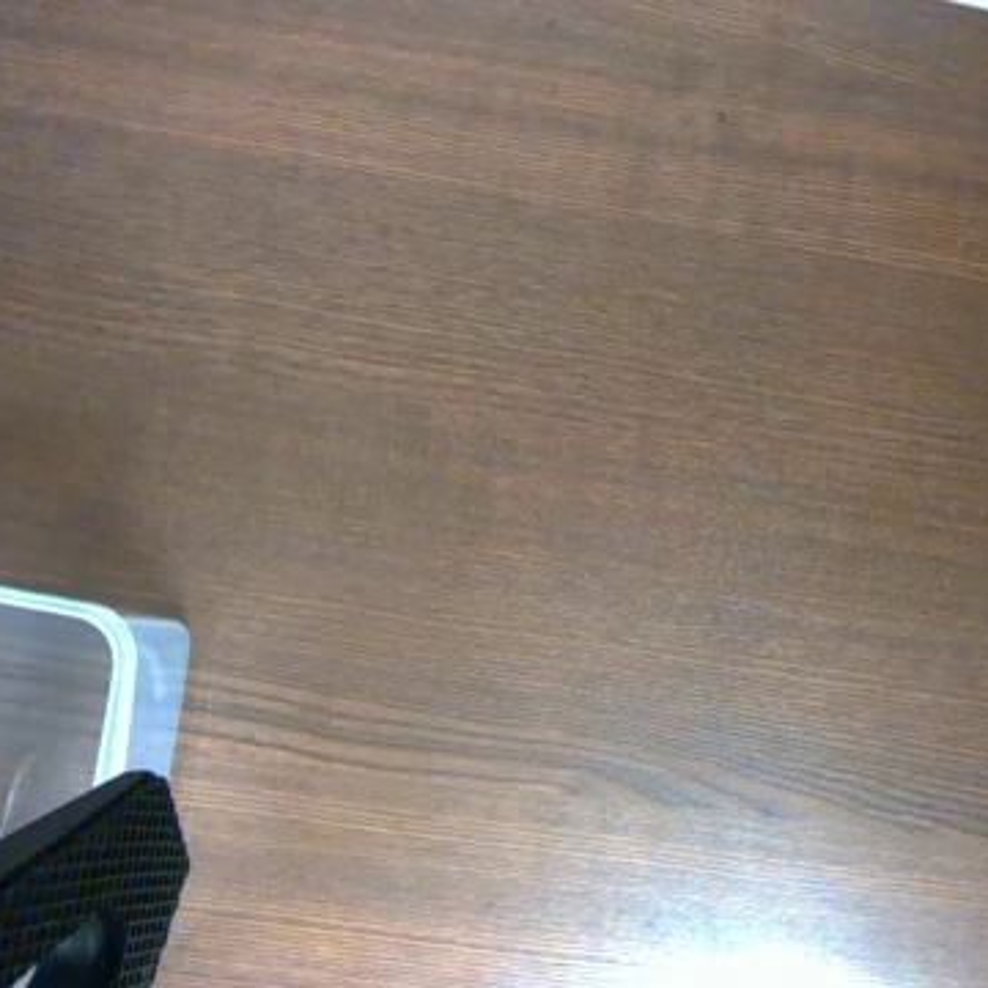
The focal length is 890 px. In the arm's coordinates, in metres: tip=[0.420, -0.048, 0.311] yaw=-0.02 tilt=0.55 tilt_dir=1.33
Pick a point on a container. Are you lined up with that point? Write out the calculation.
Container: at (12, 687)
Going straight down, the gripper lands at: (506, 638)
Error right in the image ≈ -0.215 m
Error up in the image ≈ -0.022 m
Image right, in the arm's axes = (cos(yaw), sin(yaw)) = (cos(-0.02), sin(-0.02)) = (1.000, -0.020)
Image up, in the arm's axes = (-sin(yaw), cos(yaw)) = (0.020, 1.000)
Move = error right × image right + error up × image up = -0.215 × (1.000, -0.020) + (-0.022) × (0.020, 1.000) = (-0.215, -0.018) m
Target = tip + move = (0.420, -0.048) + (-0.215, -0.018) = (0.205, -0.066) m
Length of the move = √((-0.215)² + (-0.018)²) = 0.216 m
Lined up (within 0.02 m)? 0.216 ≥ 0.02, so no
